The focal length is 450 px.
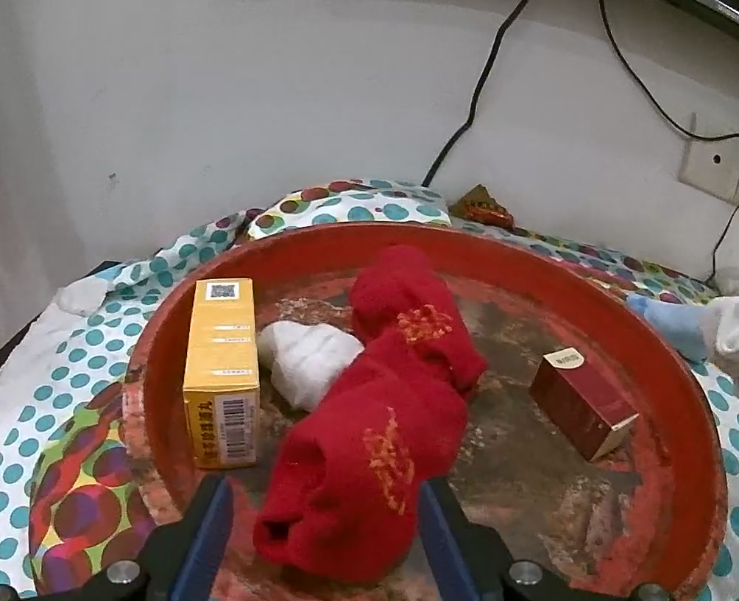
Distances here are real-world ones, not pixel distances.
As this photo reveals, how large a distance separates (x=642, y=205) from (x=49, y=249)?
0.931m

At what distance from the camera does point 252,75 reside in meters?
0.480

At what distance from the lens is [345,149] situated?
0.510 metres

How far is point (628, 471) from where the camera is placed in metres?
0.213

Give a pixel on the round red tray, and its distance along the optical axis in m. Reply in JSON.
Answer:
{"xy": [699, 415], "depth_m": 0.210}

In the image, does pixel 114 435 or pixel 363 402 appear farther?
pixel 114 435

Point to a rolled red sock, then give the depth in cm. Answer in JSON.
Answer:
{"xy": [368, 466], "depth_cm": 14.0}

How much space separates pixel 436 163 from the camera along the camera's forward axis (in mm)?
495

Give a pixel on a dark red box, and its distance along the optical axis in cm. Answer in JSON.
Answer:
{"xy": [581, 403], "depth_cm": 22.2}

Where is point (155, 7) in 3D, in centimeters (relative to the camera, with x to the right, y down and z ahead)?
(-25.4, -38.8, 44.3)

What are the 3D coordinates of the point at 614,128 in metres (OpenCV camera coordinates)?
(0.273, -0.198, 0.425)

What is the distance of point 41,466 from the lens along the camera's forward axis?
19.0 cm

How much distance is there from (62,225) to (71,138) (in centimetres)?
16.8

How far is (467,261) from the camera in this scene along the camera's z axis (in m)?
0.367

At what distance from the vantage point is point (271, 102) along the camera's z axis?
0.495m

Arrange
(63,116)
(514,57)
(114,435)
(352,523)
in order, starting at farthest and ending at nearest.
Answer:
(63,116)
(514,57)
(114,435)
(352,523)

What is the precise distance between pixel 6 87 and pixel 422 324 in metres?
0.786

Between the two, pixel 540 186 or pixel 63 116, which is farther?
pixel 63 116

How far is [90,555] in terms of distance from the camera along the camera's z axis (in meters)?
0.139

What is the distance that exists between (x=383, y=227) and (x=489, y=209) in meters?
0.185
